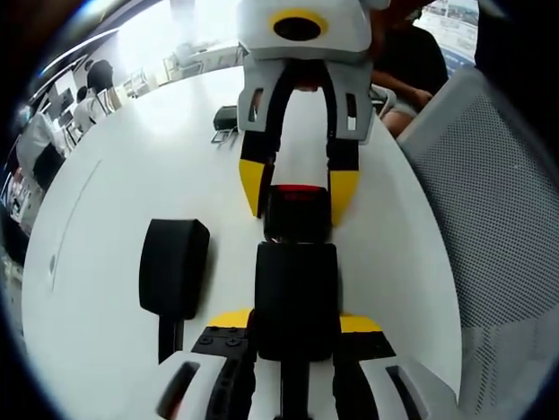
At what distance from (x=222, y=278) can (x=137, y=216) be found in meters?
0.121

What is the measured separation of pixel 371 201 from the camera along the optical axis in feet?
0.533

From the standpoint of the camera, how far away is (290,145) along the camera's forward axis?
0.206 metres

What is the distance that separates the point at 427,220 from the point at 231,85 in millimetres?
428

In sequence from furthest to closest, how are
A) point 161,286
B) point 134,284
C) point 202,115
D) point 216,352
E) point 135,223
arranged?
1. point 202,115
2. point 135,223
3. point 134,284
4. point 161,286
5. point 216,352

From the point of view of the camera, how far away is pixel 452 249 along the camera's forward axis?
14.8 centimetres

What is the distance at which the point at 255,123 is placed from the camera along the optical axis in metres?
0.132

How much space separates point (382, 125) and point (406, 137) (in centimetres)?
4.4

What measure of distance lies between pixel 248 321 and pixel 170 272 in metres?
0.060

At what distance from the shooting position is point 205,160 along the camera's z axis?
0.198 meters

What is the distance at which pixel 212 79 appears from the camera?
403 millimetres

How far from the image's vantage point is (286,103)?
137 mm

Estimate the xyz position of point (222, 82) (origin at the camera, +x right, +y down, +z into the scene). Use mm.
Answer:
(-143, -312, 371)

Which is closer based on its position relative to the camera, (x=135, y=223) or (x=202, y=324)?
(x=202, y=324)

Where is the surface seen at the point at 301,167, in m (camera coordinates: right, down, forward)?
(0.021, -0.043, 0.186)

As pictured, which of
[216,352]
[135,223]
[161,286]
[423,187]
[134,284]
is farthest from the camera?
[423,187]

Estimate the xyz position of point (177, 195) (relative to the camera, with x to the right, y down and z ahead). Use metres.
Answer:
(-0.104, -0.016, 0.172)

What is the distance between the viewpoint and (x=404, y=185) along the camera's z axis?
0.175 m

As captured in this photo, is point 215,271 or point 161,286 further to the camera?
point 215,271

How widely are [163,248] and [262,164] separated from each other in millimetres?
93

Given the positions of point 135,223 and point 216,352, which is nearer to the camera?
point 216,352

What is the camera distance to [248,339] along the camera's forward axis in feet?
0.231

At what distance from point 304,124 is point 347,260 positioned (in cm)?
18.4
